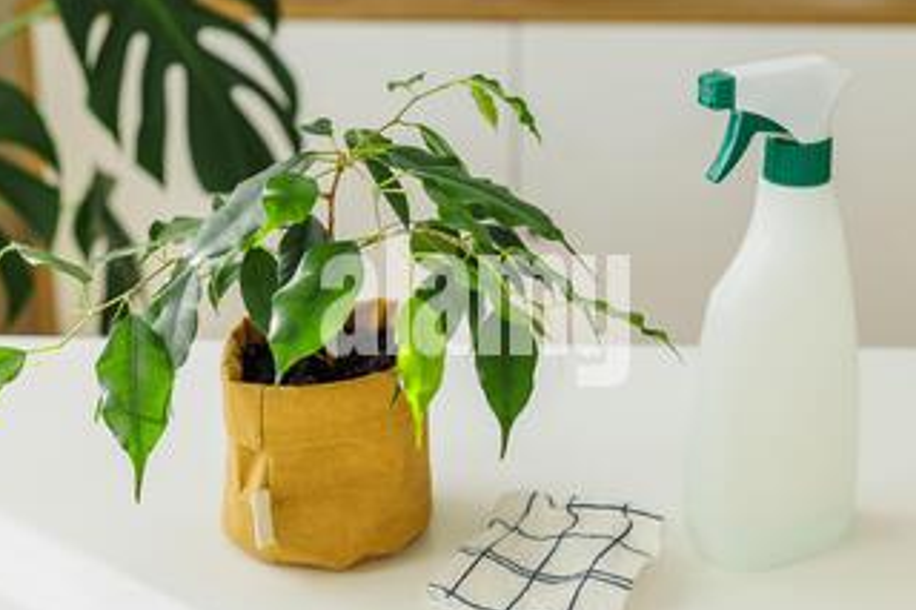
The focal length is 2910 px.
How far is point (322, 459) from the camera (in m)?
1.57
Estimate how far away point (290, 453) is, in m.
1.57
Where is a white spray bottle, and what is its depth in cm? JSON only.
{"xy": [780, 333], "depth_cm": 155.0}
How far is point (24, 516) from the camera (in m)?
1.67
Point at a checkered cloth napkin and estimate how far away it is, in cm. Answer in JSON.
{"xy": [553, 565], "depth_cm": 159.6}
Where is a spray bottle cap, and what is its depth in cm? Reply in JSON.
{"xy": [777, 115], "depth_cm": 151.7}
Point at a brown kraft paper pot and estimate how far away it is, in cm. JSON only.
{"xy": [322, 468], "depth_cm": 157.4}
